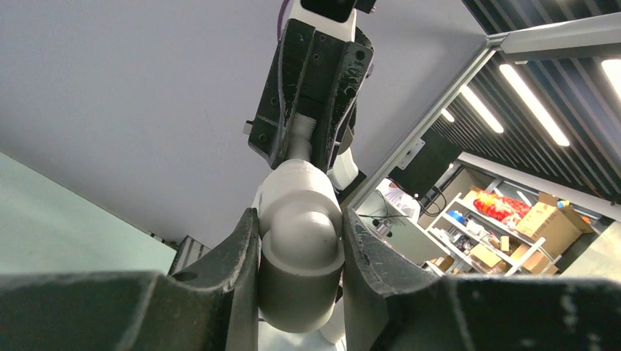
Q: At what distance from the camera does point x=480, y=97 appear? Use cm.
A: Looks like 375.9 cm.
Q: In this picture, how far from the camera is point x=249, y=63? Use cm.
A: About 74.0 cm from the camera.
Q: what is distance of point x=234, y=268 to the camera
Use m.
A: Roughly 0.080 m.
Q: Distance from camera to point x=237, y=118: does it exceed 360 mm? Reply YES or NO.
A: YES
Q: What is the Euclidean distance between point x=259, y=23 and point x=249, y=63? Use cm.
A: About 9.2 cm apart.
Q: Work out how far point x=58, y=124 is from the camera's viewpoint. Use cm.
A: 70.1 cm from the camera.
